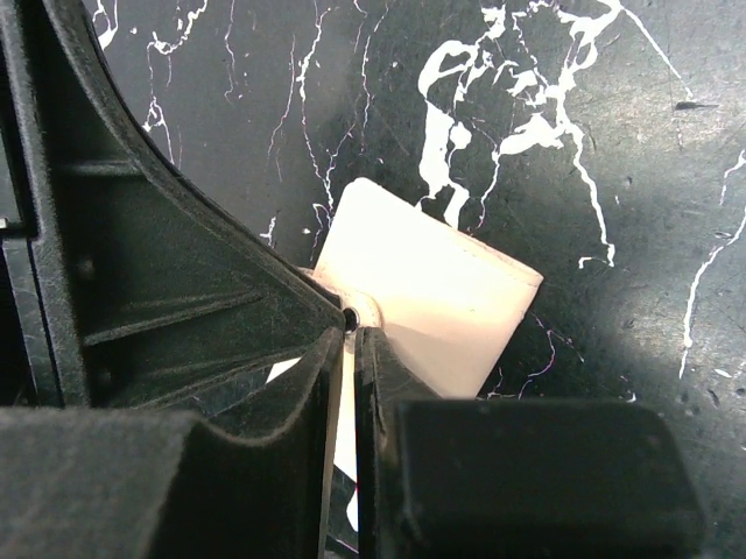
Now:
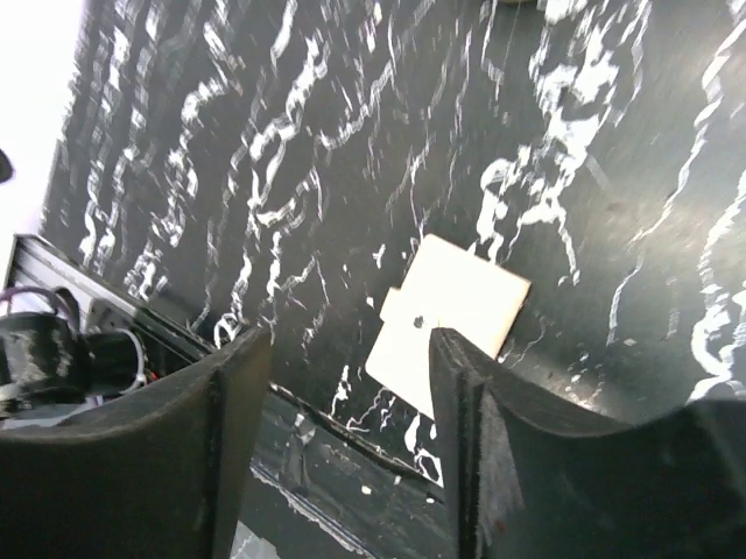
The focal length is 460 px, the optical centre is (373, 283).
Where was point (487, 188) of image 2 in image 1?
[432, 92]
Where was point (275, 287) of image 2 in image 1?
hidden
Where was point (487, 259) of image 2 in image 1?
[447, 224]
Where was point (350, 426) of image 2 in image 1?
hidden
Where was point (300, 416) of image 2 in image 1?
hidden
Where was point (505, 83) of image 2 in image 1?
out of view
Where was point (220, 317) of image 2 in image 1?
hidden
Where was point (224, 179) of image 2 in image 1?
hidden
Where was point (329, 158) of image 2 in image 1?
[169, 72]
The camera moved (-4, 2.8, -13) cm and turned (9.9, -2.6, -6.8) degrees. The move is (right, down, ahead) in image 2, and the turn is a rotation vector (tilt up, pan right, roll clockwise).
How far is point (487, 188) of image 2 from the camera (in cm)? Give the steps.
In image 1: (432, 92)
Lens distortion: small
With the camera's turn undone = (432, 92) rotated by (-9.9, 2.6, 6.8) degrees = (466, 188)
Parallax in x = 466 - 487 = -21 px
Pixels from centre = 466 - 373 = 93 px
Depth = (focal length * move right - pixels from centre * move ahead) / parallax = (460 * (-4) - 93 * (-13)) / (-21) = (-1840 - (-1209)) / (-21) = -631 / (-21) = 30.0 cm
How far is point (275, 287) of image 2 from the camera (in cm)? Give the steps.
In image 1: hidden, so can't triangulate
Estimated depth ≈ 38.4 cm
